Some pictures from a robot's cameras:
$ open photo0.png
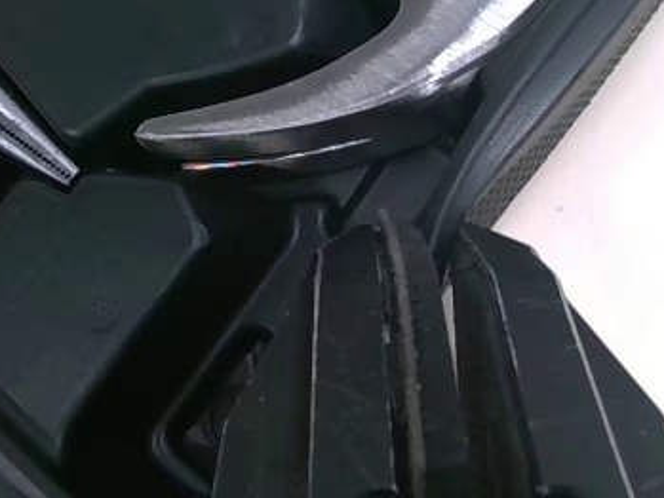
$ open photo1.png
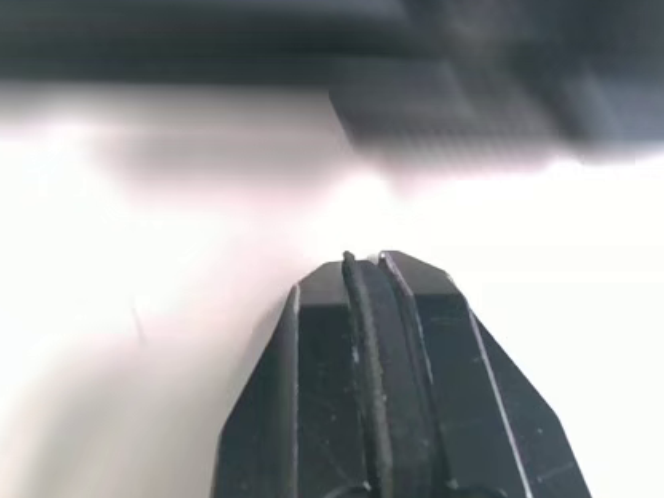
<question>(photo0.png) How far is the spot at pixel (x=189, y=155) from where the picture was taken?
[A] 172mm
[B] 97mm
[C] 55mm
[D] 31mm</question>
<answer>[B] 97mm</answer>
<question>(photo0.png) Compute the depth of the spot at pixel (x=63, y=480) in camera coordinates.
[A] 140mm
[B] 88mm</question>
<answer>[B] 88mm</answer>
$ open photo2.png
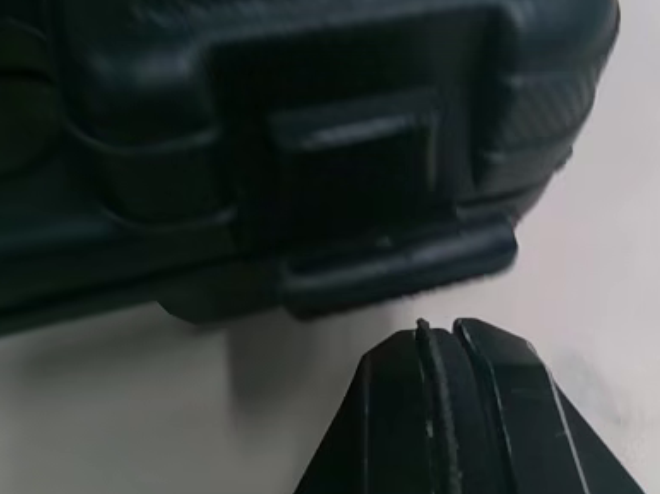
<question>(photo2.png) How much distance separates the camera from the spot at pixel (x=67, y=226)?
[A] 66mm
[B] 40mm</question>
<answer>[A] 66mm</answer>
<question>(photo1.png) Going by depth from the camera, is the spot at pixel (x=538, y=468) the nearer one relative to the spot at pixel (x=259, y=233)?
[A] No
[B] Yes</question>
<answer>[B] Yes</answer>
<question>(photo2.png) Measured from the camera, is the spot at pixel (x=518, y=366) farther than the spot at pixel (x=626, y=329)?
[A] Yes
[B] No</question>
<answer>[B] No</answer>
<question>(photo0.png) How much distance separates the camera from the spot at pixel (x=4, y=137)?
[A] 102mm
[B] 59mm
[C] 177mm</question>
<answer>[A] 102mm</answer>
